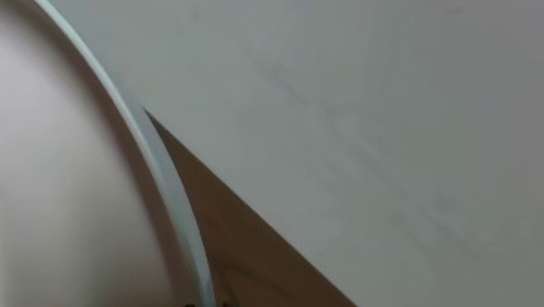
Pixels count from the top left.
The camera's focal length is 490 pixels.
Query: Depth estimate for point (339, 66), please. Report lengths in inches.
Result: I'd say 19 in.
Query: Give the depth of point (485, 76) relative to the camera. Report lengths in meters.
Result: Roughly 0.44 m.
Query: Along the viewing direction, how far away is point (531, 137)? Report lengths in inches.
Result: It's roughly 18 in from the lens.
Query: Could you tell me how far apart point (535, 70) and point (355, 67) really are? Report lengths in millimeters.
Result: It comes to 144 mm.
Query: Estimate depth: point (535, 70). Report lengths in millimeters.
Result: It's roughly 433 mm from the lens.
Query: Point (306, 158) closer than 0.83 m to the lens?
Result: Yes
